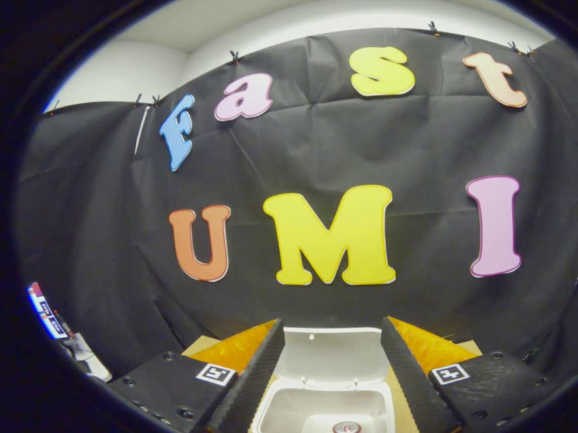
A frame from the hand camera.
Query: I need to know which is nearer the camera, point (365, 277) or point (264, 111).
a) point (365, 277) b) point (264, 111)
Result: a
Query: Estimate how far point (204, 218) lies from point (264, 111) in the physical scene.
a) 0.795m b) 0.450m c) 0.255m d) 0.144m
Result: b
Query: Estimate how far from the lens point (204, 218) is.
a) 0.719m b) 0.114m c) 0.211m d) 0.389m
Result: a
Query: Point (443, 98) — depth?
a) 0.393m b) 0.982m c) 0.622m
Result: a
